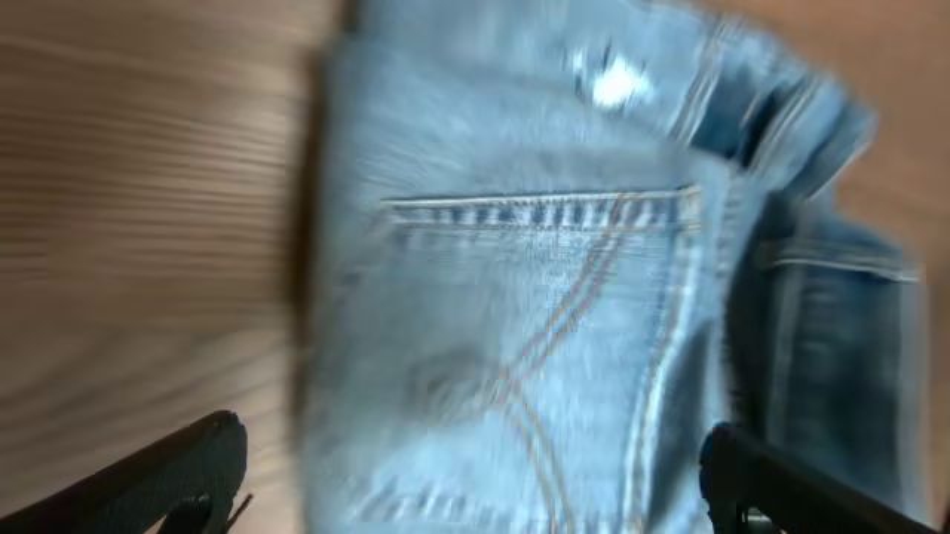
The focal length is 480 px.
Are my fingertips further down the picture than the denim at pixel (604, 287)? yes
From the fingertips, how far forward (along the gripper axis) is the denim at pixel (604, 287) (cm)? around 15.6cm
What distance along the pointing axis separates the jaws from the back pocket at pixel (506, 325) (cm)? around 13.1cm
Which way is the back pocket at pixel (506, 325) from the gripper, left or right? right
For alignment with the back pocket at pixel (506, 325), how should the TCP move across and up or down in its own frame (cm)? 1.5cm to the right; 5.8cm down
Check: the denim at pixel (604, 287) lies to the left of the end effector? no
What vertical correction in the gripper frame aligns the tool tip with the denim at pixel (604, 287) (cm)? 5.0cm down
